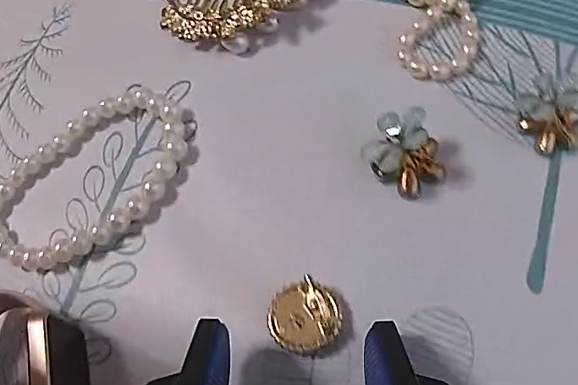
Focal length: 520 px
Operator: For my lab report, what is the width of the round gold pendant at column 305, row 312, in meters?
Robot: 0.020 meters
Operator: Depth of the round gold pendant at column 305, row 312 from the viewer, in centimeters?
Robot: 13.6 centimeters
